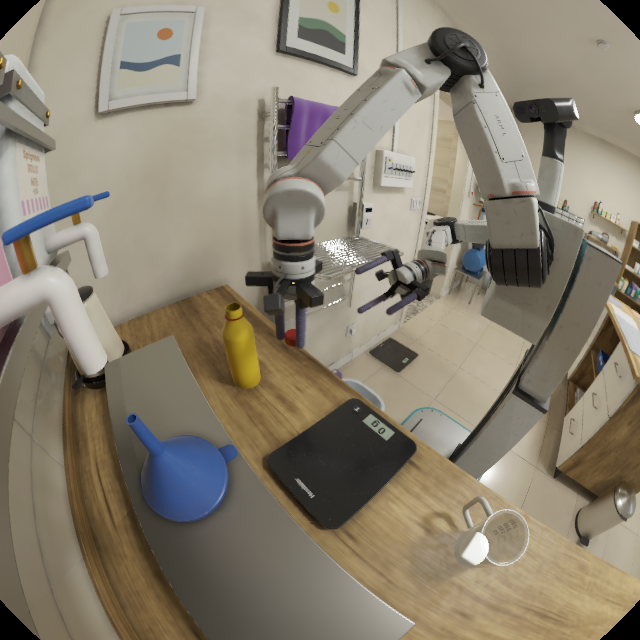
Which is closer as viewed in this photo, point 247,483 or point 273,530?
point 273,530

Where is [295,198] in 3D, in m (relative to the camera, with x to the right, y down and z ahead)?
(-0.031, -0.156, 0.302)

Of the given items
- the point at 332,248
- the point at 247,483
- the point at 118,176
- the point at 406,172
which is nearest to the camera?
the point at 247,483

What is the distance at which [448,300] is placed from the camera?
274.5 cm

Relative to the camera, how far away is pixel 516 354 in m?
1.950

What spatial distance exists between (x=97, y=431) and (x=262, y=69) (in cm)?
116.3

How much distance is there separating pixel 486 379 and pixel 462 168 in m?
1.980

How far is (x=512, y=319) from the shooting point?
1.557ft

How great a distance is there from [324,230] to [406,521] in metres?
1.127

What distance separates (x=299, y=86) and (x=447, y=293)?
9.242ft

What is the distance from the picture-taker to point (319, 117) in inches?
28.95

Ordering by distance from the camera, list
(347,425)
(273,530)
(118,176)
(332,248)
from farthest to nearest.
(332,248)
(118,176)
(347,425)
(273,530)

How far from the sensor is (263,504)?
0.722ft

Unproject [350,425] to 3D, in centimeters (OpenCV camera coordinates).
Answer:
(5.6, 19.2, 43.8)

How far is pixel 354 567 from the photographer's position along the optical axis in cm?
23.9

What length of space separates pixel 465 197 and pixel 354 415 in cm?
260.5

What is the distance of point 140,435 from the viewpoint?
0.165m

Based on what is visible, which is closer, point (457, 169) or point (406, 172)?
point (406, 172)

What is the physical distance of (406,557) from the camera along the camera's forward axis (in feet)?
0.805

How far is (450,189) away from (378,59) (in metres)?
2.309

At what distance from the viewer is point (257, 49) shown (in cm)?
50.8

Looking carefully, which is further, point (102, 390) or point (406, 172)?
point (406, 172)

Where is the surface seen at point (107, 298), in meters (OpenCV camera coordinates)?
(-0.686, -0.069, 0.626)
